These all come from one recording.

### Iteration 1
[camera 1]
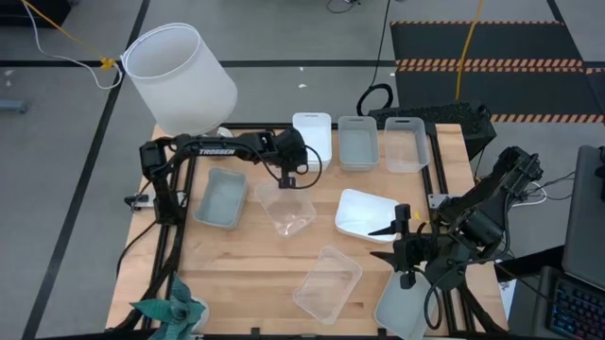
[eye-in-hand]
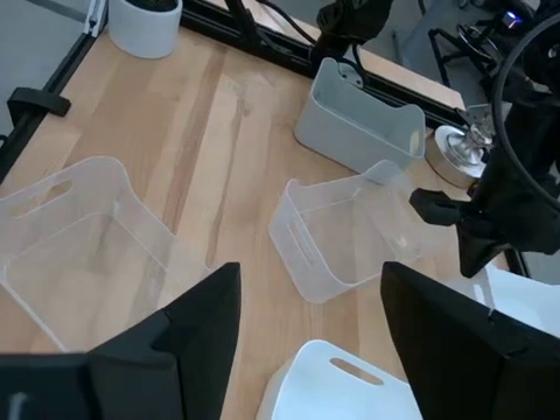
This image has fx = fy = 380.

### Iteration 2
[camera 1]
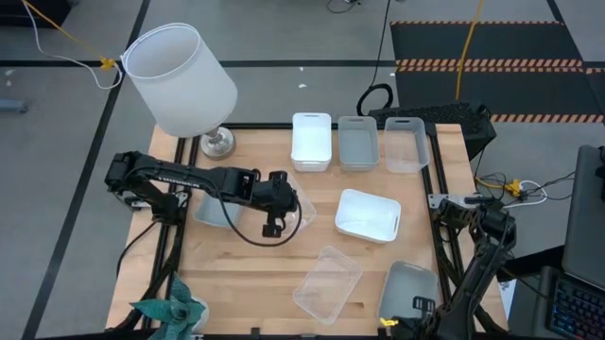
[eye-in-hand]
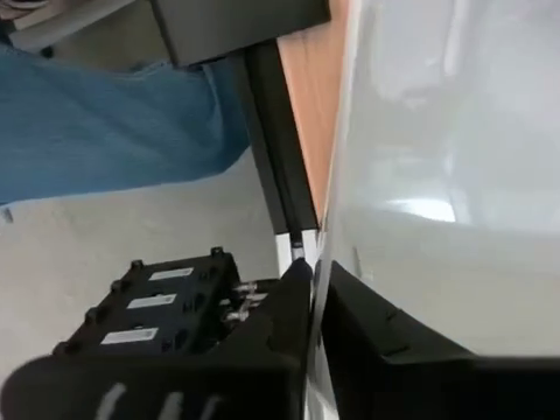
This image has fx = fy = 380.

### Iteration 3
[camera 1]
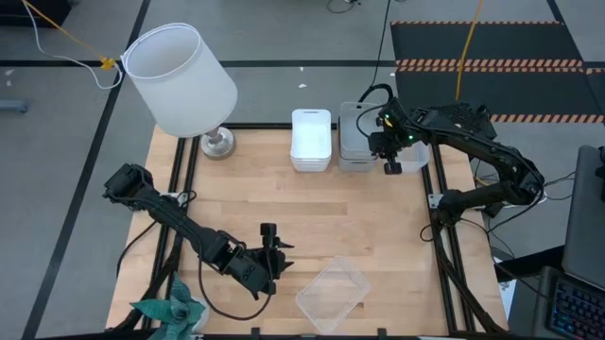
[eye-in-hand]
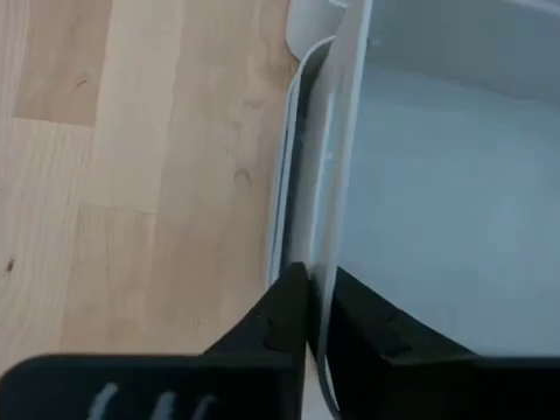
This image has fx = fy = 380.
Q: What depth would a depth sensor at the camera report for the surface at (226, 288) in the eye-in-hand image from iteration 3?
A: 24.0 cm
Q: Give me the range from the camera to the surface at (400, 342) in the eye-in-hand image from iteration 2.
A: 6.2 cm
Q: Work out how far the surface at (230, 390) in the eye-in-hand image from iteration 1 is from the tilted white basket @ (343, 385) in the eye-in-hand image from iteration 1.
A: 11.1 cm
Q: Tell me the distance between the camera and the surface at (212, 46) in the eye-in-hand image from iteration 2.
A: 14.2 cm
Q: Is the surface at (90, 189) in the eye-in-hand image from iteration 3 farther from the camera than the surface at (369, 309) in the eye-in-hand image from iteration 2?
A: yes
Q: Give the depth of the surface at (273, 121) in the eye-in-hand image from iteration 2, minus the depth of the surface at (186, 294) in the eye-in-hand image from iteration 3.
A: -7.8 cm
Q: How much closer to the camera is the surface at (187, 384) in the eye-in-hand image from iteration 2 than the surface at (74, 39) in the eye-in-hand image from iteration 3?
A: 20.2 cm
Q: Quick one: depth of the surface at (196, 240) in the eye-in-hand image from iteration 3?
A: 23.9 cm
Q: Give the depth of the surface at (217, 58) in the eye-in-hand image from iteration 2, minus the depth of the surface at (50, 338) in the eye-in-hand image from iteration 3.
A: -6.7 cm
